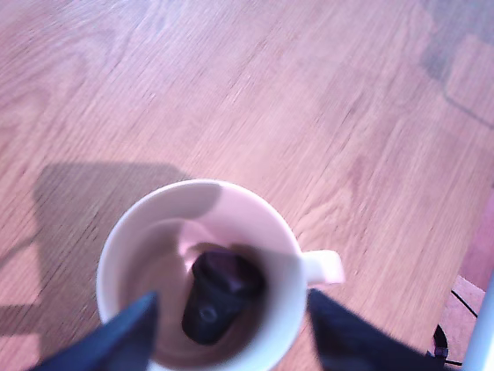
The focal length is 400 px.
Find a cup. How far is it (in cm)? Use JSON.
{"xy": [188, 219], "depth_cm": 19.2}
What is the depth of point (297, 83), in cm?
29.0
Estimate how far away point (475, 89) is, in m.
0.314
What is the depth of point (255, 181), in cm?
25.9
